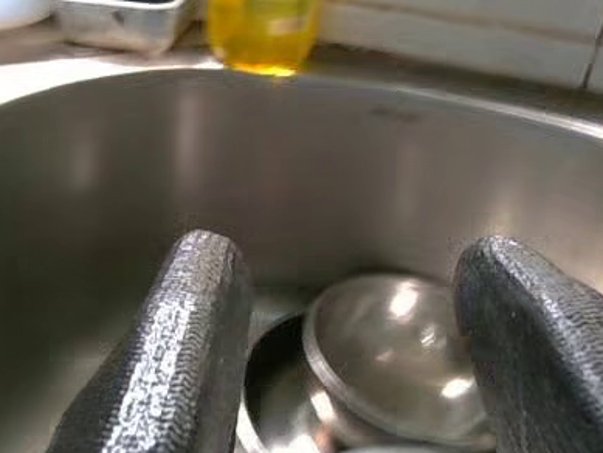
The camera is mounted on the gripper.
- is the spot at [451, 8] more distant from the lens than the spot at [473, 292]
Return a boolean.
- true
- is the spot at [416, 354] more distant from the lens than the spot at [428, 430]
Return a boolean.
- true
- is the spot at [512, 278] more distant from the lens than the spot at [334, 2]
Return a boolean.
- false
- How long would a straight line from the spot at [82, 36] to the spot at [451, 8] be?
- 24.6 centimetres
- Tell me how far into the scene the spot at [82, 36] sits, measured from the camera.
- 40.4 centimetres
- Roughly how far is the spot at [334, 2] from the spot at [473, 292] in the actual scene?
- 38.2 centimetres
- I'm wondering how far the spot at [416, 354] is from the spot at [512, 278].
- 34.4 centimetres
